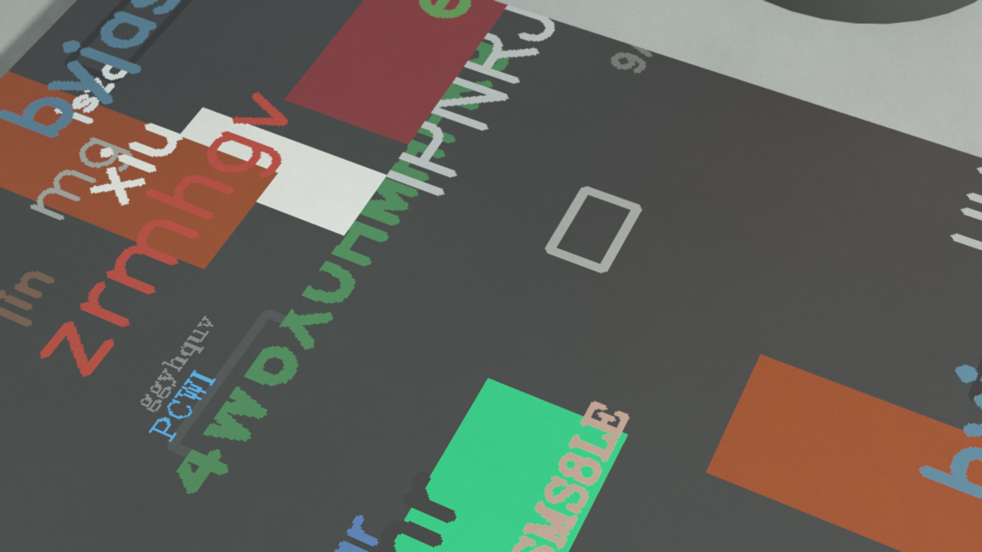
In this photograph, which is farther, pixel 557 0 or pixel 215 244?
pixel 557 0

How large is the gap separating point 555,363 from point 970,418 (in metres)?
0.066

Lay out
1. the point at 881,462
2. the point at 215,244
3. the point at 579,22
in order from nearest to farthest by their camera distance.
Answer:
the point at 881,462 → the point at 215,244 → the point at 579,22

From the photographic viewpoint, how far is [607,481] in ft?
0.740

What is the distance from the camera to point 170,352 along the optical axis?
0.241 metres

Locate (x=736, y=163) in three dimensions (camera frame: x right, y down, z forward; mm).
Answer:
(44, -20, 265)

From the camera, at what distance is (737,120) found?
271 millimetres

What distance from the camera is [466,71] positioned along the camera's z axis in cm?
28.0

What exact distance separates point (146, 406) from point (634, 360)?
0.258 feet

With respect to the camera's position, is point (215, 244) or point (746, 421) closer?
point (746, 421)

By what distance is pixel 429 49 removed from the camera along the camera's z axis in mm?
284

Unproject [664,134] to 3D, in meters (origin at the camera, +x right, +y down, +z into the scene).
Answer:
(0.032, -0.026, 0.269)

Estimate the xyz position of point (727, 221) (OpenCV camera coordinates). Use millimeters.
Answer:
(41, -9, 257)

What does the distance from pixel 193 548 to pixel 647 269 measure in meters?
0.088

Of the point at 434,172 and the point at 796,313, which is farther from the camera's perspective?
the point at 434,172

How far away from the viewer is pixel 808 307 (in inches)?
9.65

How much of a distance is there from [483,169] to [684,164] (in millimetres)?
36

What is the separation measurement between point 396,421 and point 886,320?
8.2cm

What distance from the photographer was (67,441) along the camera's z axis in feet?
0.759

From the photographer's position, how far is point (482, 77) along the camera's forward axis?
0.279 metres

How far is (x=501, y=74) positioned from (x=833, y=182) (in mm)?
65

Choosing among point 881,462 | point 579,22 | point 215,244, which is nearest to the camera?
point 881,462

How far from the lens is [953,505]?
0.729ft
